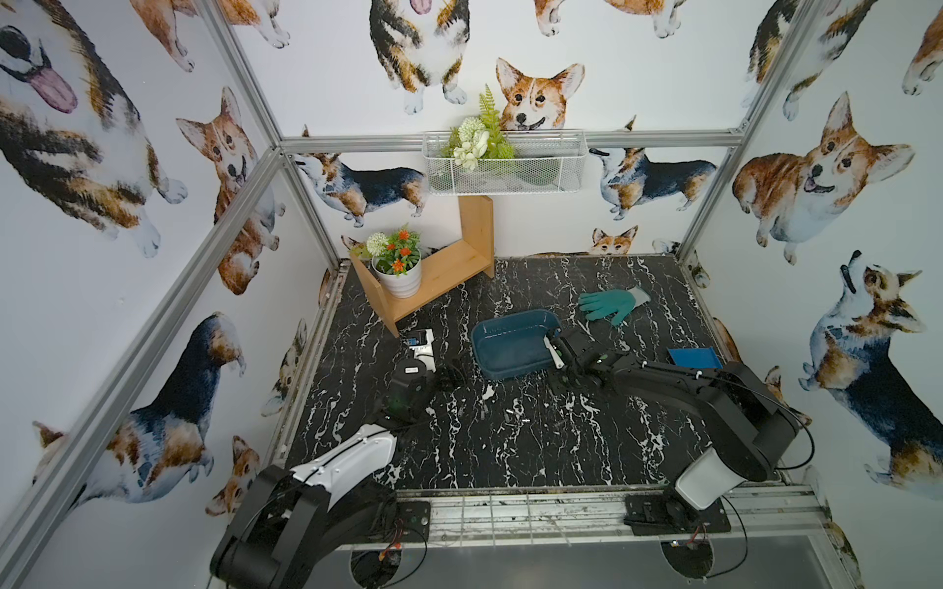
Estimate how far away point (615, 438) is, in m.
0.863
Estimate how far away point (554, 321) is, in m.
1.005
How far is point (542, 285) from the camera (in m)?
1.176
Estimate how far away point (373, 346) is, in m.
1.031
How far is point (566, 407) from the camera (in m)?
0.913
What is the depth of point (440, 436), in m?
0.869
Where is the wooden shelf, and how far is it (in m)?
(449, 265), 1.162 m
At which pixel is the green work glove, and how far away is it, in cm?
(620, 304), 110.1 cm
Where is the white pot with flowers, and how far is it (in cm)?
(396, 256), 94.4 cm
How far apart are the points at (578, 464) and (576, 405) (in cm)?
13.8
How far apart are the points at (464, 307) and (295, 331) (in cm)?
48.4
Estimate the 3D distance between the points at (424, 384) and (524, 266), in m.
0.643
